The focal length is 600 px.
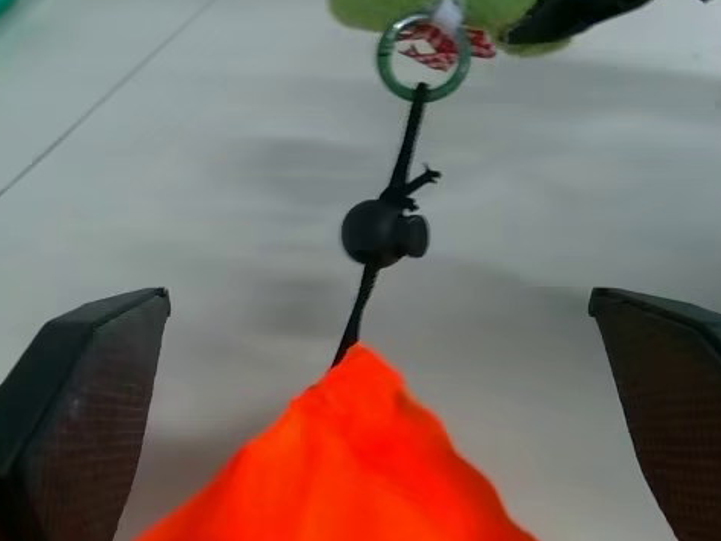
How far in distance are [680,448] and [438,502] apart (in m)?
0.08

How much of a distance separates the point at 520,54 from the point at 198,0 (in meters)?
0.32

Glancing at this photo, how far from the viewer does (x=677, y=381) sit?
0.08 metres

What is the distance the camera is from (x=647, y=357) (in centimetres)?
8.7

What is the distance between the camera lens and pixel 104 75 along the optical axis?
0.33 meters

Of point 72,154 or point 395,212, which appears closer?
point 395,212

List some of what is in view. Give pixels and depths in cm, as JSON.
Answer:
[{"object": "bead", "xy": [384, 226], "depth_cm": 16.5}]

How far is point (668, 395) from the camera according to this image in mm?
82

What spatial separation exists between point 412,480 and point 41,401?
0.11m

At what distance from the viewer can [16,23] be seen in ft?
1.23

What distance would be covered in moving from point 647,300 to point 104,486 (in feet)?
0.26

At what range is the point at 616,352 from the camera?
0.323 ft

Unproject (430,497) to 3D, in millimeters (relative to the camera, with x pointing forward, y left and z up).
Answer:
(149, -17, -56)

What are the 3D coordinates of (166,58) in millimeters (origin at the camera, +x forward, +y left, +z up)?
(356, 117, 129)

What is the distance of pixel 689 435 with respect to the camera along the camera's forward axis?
7.8 centimetres

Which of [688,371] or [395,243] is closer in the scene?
[688,371]

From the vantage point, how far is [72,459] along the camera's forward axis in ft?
0.21

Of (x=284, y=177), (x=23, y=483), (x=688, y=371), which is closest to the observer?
(x=23, y=483)
